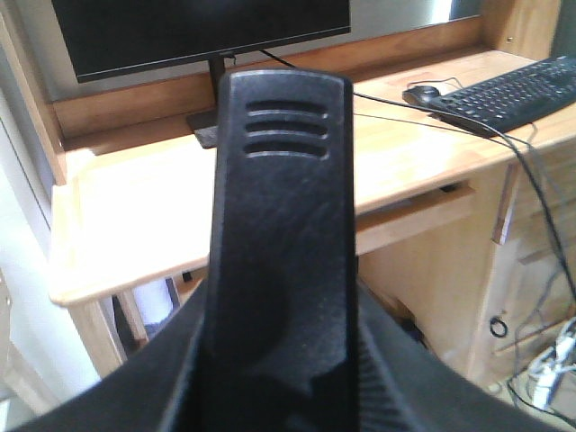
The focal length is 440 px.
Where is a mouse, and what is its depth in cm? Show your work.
Pixel: (418, 94)
Endpoints: (402, 96), (439, 96)
Apparent size = 439 - 402 = 37 px
True size ≈ 7.9 cm
Depth = focal length * true size / apparent size = 440 * 7.9 / 37 = 93.9 cm
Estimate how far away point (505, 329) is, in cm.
104.9
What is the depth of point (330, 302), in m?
0.10
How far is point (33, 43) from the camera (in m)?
0.90
